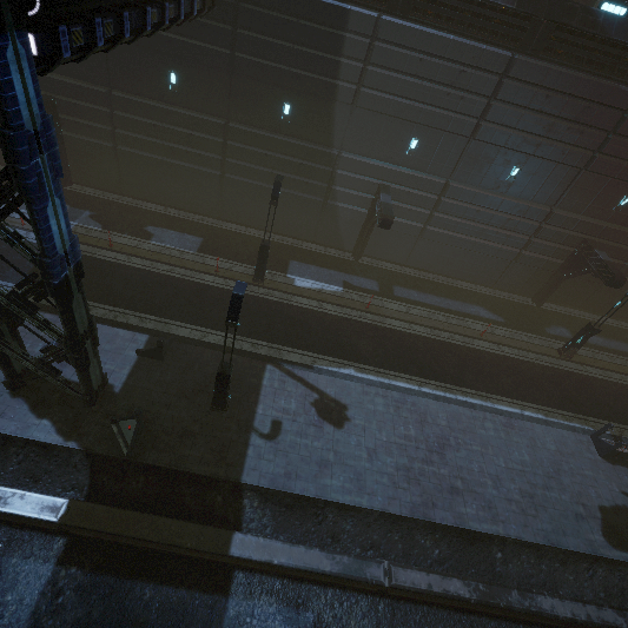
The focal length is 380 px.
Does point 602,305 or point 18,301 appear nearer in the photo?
point 18,301

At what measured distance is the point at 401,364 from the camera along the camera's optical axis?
18.2 meters

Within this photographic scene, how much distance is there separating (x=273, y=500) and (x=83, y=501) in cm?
589

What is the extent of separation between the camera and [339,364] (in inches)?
682

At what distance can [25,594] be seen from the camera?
10.6m

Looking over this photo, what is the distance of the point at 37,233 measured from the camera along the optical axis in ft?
26.6

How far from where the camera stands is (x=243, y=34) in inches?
622

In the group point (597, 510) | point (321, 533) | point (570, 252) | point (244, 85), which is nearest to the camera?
point (321, 533)

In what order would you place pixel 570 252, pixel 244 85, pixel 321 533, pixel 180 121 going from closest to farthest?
pixel 321 533 < pixel 244 85 < pixel 180 121 < pixel 570 252

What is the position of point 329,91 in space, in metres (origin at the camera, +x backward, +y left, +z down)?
(-17.16, -0.71, -10.55)

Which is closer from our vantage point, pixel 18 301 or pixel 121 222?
pixel 18 301

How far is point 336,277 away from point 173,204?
10.9 meters

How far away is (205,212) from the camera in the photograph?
2256 cm

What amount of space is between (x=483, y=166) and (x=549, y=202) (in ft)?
14.4

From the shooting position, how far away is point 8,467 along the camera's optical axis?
12143 millimetres

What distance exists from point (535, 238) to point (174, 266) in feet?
66.5

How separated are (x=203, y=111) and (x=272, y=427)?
15631 mm

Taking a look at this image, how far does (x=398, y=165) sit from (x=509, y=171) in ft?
18.5

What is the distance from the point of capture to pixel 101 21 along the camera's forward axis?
8.03 meters

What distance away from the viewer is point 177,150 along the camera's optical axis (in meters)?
19.7

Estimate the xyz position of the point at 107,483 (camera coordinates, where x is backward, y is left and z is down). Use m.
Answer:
(-12.51, 6.76, 5.50)

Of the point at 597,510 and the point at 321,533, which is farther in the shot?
the point at 597,510

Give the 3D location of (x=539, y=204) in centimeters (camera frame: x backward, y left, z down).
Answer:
(-2067, -1229, -607)
